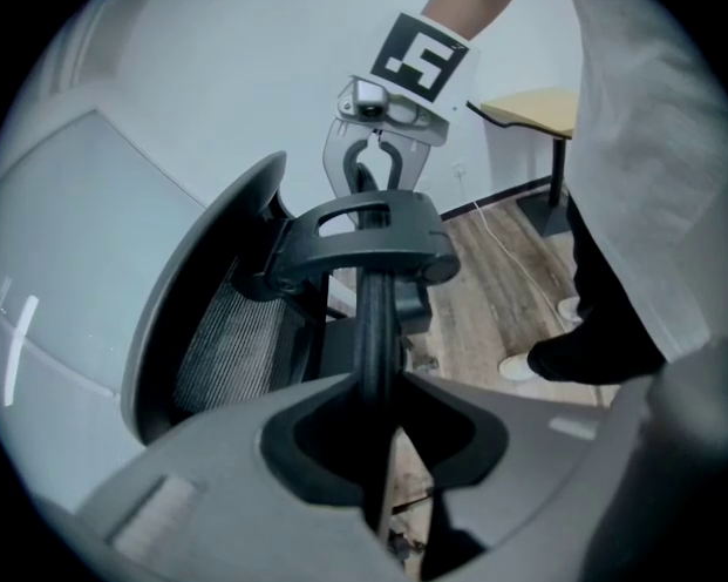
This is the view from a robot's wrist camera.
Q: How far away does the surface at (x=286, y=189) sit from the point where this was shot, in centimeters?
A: ~103.8 centimeters
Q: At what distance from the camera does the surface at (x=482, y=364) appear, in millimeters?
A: ~808 millimeters
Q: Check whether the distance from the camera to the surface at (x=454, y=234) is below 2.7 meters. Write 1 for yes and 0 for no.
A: 1
